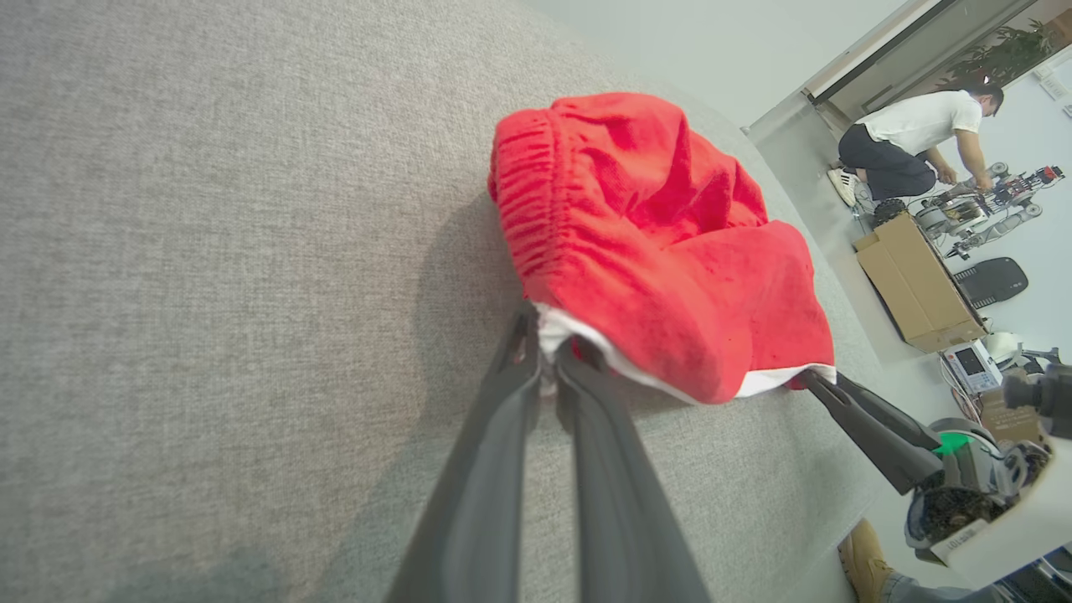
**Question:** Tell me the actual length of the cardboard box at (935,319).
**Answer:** ~2.3ft

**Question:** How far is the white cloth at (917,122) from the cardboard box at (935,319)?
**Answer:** ~3.9ft

